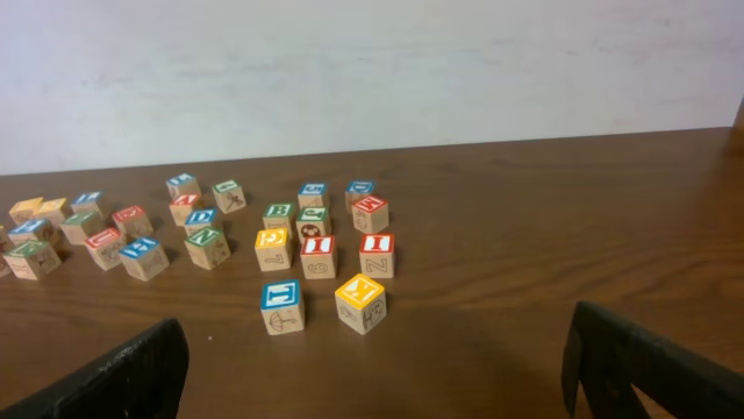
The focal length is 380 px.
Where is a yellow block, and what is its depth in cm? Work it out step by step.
Pixel: (360, 290)
Endpoints: (347, 301), (372, 281)
Apparent size = sqrt((372 - 347)**2 + (301 - 281)**2) = 32 px
Physical size ~ 2.7 cm
Distance from the camera = focal length * physical size / apparent size = 380 * 2.7 / 32 = 32.1 cm
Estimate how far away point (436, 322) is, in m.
0.309
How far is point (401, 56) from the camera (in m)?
0.552
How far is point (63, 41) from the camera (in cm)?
54.3
